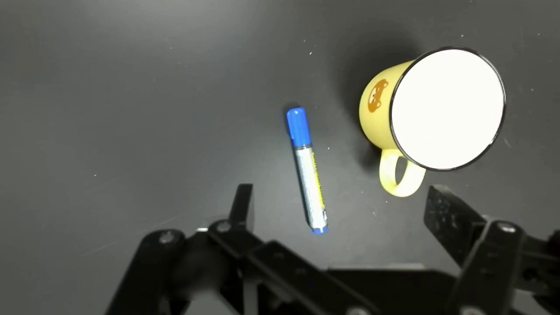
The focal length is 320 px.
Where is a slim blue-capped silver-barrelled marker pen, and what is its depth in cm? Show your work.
Pixel: (308, 170)
Opposite edges: (294, 108), (319, 233)
Size in pixels = √((319 - 294)² + (233 - 108)²) = 127 px
Physical size ≈ 13.0 cm
Distance = focal length · physical size / size in pixels = 320 · 13.0 / 127 = 32.8 cm
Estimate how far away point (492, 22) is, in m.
0.330
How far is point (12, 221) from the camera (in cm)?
30.4
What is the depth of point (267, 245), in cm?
9.7
